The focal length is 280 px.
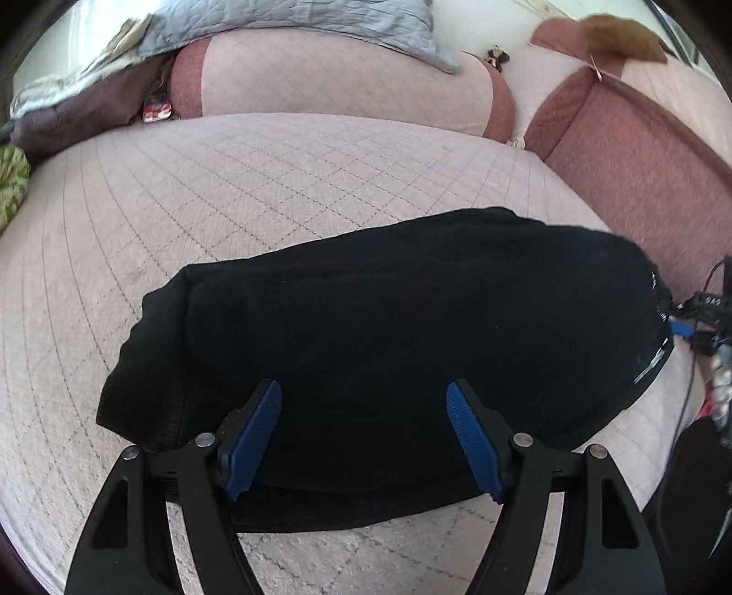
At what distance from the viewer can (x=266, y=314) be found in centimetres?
13.9

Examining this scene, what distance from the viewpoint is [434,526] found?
0.331ft

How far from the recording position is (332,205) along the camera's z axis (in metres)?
0.238

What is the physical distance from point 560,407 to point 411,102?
60.4cm

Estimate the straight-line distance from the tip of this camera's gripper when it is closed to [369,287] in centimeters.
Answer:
5.4

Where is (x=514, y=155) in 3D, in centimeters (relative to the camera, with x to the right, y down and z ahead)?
(33.8, -34.2, 50.3)

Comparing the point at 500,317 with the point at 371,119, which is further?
the point at 371,119

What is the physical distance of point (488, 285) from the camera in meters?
0.170

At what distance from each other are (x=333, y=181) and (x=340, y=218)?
63 mm

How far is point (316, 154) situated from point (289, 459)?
314 millimetres

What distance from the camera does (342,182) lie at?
0.265 m

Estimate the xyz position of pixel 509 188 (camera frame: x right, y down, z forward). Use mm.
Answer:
(214, -176, 351)

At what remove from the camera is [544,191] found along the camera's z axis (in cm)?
39.6

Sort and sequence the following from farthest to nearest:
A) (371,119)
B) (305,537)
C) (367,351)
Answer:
1. (371,119)
2. (367,351)
3. (305,537)

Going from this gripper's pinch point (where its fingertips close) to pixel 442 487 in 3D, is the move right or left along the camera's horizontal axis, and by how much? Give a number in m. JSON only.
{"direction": "right", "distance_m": 0.037}

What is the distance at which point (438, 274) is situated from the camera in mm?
172

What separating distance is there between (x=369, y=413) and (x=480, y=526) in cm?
8.7

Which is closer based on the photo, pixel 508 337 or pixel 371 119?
pixel 508 337

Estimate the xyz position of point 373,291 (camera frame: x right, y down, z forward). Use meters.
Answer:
(0.005, -0.009, 0.157)

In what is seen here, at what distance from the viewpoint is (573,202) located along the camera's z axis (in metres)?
0.421

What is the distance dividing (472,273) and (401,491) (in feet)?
0.445

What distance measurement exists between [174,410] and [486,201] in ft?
1.180

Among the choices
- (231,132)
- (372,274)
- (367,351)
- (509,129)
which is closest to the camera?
(367,351)

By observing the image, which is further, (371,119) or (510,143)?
(510,143)

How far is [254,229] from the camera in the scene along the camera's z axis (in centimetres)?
20.2

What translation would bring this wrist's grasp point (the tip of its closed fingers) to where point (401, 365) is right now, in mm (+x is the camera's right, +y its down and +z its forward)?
(18, -6, 7)

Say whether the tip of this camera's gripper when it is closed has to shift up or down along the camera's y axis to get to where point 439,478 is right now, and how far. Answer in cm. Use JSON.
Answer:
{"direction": "down", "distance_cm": 4.7}
